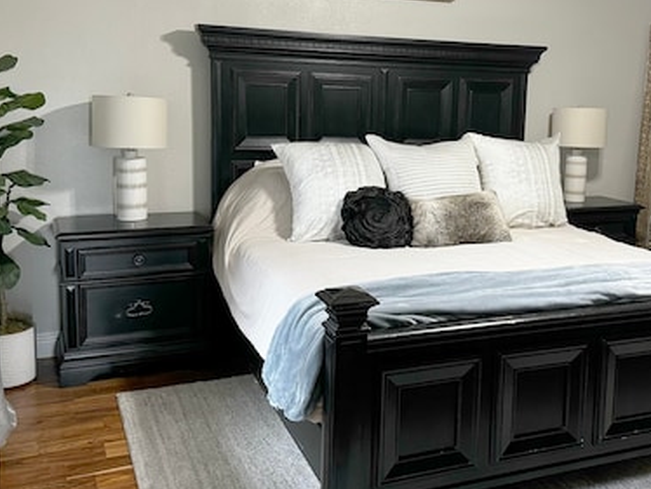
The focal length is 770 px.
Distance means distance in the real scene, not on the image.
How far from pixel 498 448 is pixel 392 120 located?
2.30 meters

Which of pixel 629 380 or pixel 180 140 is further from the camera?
pixel 180 140

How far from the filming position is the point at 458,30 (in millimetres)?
4523

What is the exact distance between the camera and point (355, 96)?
429cm

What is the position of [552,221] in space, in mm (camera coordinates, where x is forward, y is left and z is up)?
(4050, -1223, 120)

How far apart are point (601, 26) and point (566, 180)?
108cm

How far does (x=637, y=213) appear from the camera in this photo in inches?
183

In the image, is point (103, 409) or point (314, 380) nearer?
point (314, 380)

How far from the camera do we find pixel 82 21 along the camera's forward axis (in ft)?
12.8

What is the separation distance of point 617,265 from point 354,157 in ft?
4.46

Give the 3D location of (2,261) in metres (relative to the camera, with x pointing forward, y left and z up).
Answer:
(3.58, 1.41, -0.07)

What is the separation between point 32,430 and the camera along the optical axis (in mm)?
3300

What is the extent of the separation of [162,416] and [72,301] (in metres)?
0.73

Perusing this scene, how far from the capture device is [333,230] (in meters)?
3.57

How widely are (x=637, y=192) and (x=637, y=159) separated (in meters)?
0.23

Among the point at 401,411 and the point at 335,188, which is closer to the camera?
the point at 401,411

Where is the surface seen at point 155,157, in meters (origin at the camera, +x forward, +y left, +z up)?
(4.14, 0.88, 0.46)

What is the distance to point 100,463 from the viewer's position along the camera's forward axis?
3.01 metres

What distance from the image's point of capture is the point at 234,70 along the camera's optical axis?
4047 mm

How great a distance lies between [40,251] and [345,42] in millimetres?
1898

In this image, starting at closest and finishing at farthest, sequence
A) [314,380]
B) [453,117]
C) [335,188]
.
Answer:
[314,380], [335,188], [453,117]

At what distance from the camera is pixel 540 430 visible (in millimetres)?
2585

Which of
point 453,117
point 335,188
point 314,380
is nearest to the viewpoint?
point 314,380
